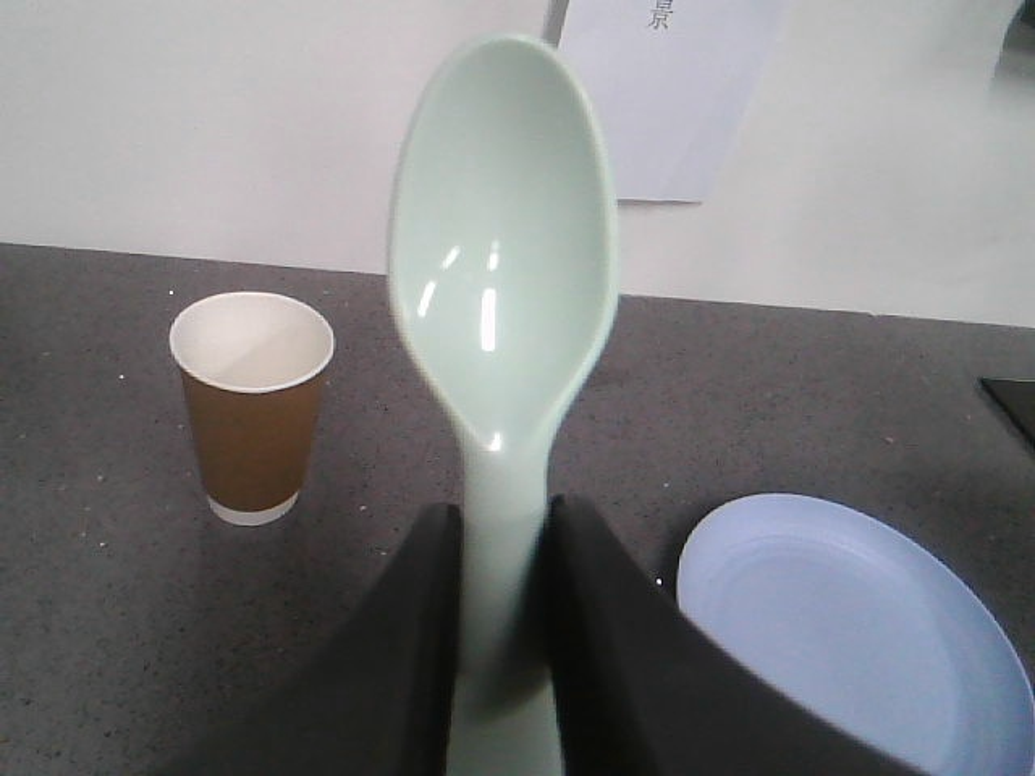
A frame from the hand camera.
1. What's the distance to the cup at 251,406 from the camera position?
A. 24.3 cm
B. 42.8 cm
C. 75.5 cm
B
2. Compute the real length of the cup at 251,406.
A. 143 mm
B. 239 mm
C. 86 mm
A
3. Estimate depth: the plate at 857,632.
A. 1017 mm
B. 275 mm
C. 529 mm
C
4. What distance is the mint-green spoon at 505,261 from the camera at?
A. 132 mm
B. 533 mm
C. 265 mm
A
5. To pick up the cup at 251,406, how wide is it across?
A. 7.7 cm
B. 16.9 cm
A
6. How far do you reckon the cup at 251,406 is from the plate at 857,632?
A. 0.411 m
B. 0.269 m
A
